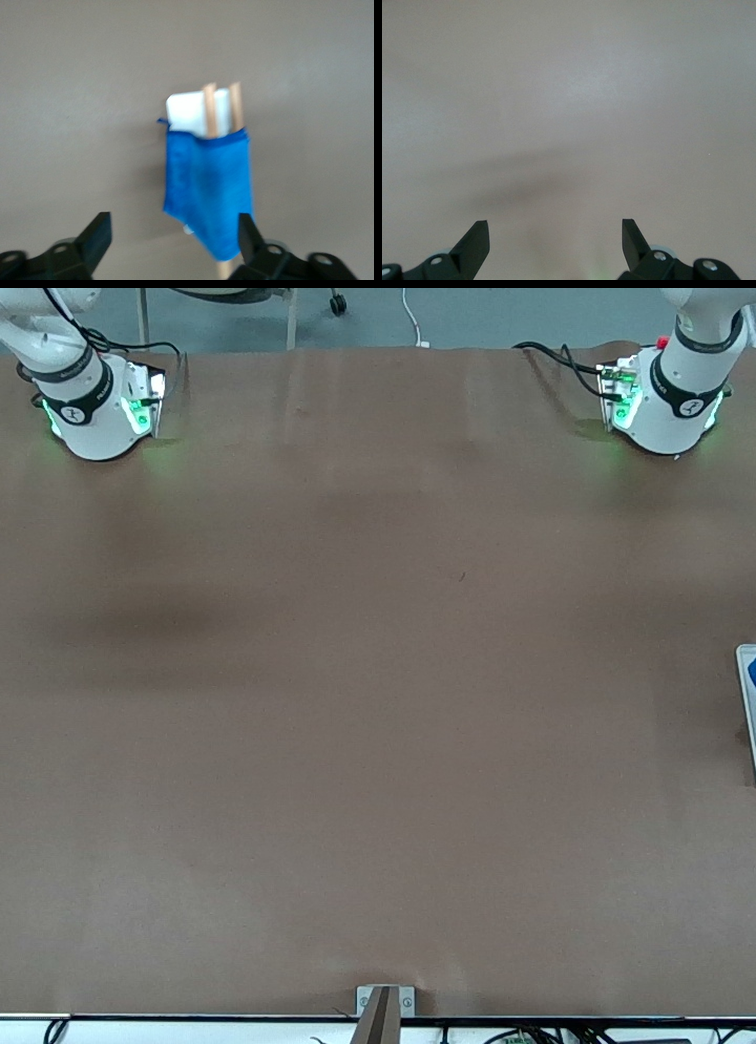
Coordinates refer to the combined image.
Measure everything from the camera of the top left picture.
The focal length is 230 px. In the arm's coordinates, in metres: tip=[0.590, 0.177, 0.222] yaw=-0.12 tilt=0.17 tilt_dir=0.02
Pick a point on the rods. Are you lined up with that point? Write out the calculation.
Rods: pixel (209, 110)
Where the gripper would land: (160, 170)
Offset right in the image ≈ 0.050 m
Offset up in the image ≈ 0.092 m
Image right, in the arm's axes = (cos(yaw), sin(yaw)) = (cos(-0.12), sin(-0.12)) = (0.993, -0.120)
Image up, in the arm's axes = (-sin(yaw), cos(yaw)) = (0.120, 0.993)
Move = offset right * image right + offset up * image up = 0.050 * (0.993, -0.120) + 0.092 * (0.120, 0.993) = (0.061, 0.085) m
Goal = tip + move = (0.590, 0.177) + (0.061, 0.085) = (0.651, 0.262) m
Distance to move = sqrt(0.061^2 + 0.085^2) = 0.105 m
Lined up (within 0.02 m)? 0.105 >= 0.02, so no
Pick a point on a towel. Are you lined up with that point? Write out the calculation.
Towel: pixel (208, 187)
Where the gripper would land: (160, 170)
Offset right in the image ≈ 0.054 m
Offset up in the image ≈ -0.003 m
Image right, in the arm's axes = (cos(yaw), sin(yaw)) = (cos(-0.12), sin(-0.12)) = (0.993, -0.120)
Image up, in the arm's axes = (-sin(yaw), cos(yaw)) = (0.120, 0.993)
Move = offset right * image right + offset up * image up = 0.054 * (0.993, -0.120) + (-0.003) * (0.120, 0.993) = (0.053, -0.009) m
Goal = tip + move = (0.590, 0.177) + (0.053, -0.009) = (0.643, 0.168) m
Distance to move = sqrt(0.053^2 + (-0.009)^2) = 0.054 m
Lined up (within 0.02 m)? 0.054 >= 0.02, so no
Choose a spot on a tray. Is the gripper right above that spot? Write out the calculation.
Tray: pixel (188, 110)
Where the gripper would land: (160, 170)
Offset right in the image ≈ 0.047 m
Offset up in the image ≈ 0.101 m
Image right, in the arm's axes = (cos(yaw), sin(yaw)) = (cos(-0.12), sin(-0.12)) = (0.993, -0.120)
Image up, in the arm's axes = (-sin(yaw), cos(yaw)) = (0.120, 0.993)
Move = offset right * image right + offset up * image up = 0.047 * (0.993, -0.120) + 0.101 * (0.120, 0.993) = (0.059, 0.095) m
Goal = tip + move = (0.590, 0.177) + (0.059, 0.095) = (0.649, 0.272) m
Distance to move = sqrt(0.059^2 + 0.095^2) = 0.112 m
Lined up (within 0.02 m)? 0.112 >= 0.02, so no
